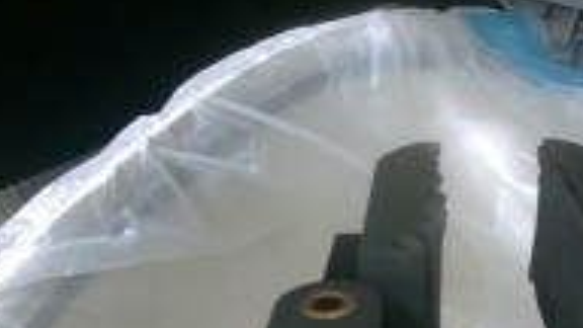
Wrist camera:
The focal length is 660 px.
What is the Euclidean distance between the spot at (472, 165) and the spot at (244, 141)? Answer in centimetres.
Somewhere around 8.7 cm.
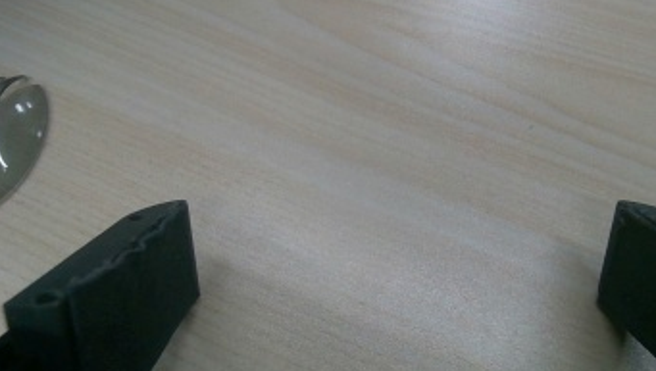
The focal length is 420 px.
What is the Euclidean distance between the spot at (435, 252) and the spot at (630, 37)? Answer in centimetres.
Somewhere around 10.2 cm.
